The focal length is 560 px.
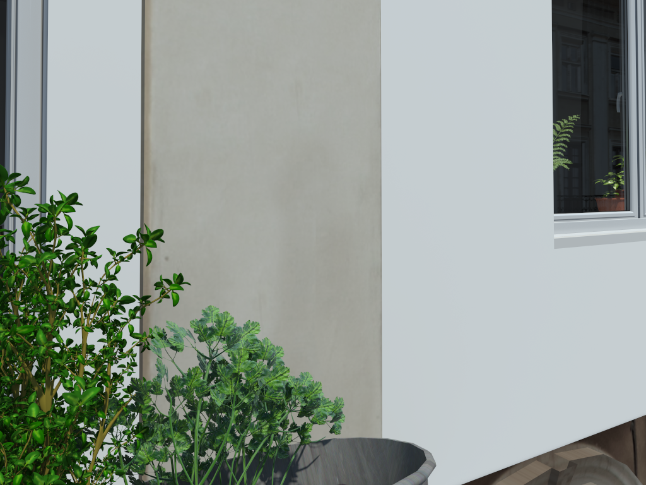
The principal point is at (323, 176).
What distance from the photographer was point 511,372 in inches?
75.7

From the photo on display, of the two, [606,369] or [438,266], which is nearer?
[438,266]

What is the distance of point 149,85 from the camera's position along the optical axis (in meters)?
1.22

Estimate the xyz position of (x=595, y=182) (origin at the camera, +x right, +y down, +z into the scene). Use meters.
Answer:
(1.19, 0.03, 2.42)

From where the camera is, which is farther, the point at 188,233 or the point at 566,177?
the point at 566,177

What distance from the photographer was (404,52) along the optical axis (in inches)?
67.2

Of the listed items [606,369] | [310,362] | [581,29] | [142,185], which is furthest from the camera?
[581,29]

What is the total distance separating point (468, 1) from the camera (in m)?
1.85

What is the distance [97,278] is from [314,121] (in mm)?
635

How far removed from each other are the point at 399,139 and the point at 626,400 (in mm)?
1553

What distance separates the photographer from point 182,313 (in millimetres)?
1243

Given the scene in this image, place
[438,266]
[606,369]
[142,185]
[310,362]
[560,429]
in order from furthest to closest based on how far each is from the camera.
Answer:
[606,369] → [560,429] → [438,266] → [310,362] → [142,185]

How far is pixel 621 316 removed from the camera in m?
2.27

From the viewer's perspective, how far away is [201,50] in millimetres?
1278

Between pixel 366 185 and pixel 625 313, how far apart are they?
57.6 inches

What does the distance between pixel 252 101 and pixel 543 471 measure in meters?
1.61

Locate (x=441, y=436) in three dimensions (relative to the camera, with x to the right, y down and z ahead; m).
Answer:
(0.38, 0.82, 1.75)

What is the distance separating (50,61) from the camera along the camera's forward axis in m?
1.20

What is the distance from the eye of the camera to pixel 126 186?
4.18 feet

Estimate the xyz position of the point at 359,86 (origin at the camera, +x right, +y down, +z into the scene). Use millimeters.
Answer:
(100, -242, 1504)

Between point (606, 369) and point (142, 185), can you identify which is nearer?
point (142, 185)

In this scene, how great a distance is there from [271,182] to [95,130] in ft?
1.37

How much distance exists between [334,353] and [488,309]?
2.22 feet
